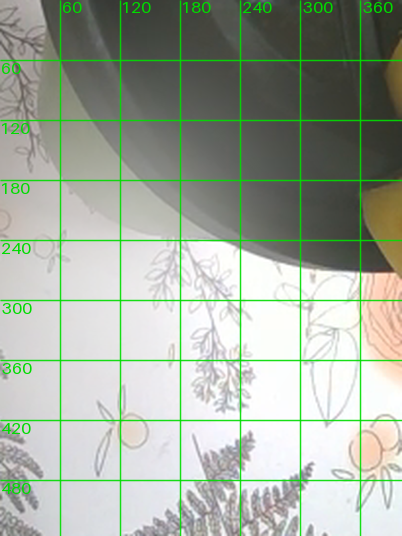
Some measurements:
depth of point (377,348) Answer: Approximately 22.6 centimeters
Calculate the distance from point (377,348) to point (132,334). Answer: Approximately 7.2 centimeters
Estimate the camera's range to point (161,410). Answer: Approximately 20.5 centimeters
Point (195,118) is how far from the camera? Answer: Approximately 8.9 centimeters
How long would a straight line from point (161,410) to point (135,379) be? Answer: Approximately 1.1 centimeters
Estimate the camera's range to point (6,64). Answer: Approximately 19.3 centimeters
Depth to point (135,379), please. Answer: Approximately 20.3 centimeters
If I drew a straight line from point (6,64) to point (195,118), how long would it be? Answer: Approximately 12.2 centimeters
